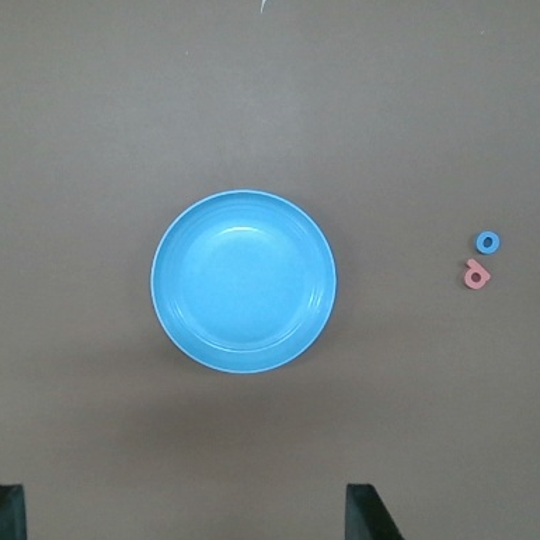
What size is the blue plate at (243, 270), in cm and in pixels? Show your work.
Real span ≈ 19.7 cm
Opposite edges: (152, 281), (335, 281)
Span in the image = 335 − 152 = 183 px
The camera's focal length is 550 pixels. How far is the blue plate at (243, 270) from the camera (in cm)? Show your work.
Distance = focal length × real span / span in the image = 550 × 19.7 / 183 = 59.2 cm
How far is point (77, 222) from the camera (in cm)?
59.5
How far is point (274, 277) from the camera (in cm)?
59.8
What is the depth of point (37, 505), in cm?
64.4
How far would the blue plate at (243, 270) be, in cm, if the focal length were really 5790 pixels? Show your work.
Distance = focal length × real span / span in the image = 5790 × 19.7 / 183 = 623.3 cm
